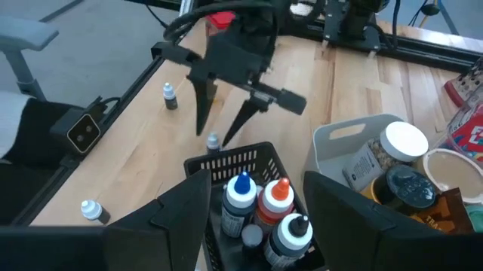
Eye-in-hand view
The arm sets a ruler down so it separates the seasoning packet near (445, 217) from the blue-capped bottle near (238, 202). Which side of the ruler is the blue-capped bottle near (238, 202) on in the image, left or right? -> left
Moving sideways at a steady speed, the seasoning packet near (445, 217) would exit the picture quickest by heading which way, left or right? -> right
